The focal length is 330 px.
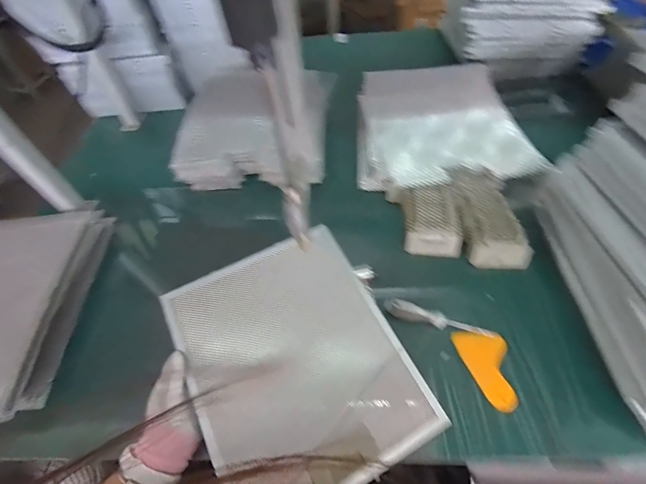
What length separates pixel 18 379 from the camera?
1.609 feet

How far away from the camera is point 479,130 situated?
64.2 cm

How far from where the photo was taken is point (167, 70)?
2.780ft

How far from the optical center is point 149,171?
3.536 ft

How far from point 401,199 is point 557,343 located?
14.98 inches

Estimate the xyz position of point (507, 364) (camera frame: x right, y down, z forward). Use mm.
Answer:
(380, 253, 682)

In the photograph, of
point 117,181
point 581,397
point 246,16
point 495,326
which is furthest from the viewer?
point 117,181

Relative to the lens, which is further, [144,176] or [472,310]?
[144,176]

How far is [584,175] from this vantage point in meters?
0.459

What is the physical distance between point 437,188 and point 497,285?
273 mm

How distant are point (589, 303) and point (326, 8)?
2.178 m

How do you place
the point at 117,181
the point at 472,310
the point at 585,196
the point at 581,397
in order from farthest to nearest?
the point at 117,181 → the point at 472,310 → the point at 581,397 → the point at 585,196

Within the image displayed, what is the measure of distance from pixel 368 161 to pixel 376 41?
0.607 meters

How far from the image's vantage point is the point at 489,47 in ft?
2.652

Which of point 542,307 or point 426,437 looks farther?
point 542,307

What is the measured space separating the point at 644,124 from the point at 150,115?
100.6 centimetres

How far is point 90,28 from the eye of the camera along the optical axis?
0.640 meters

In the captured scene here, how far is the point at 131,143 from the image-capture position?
0.943m

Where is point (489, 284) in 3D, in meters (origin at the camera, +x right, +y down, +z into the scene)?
(0.369, 0.094, 0.736)

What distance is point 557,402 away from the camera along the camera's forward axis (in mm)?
573

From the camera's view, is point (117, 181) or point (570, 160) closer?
point (570, 160)

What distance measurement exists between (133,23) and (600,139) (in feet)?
2.844

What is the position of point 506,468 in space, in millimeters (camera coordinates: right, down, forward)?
(295, 364, 534)
